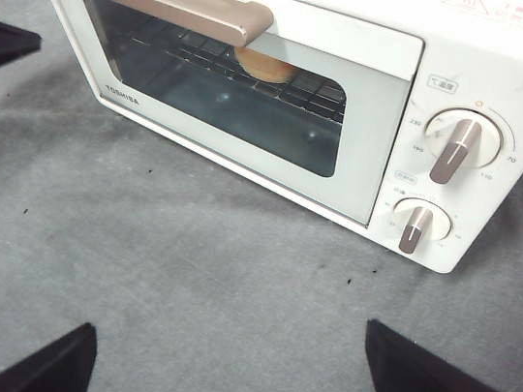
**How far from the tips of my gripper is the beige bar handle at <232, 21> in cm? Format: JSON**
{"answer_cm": 17.6}

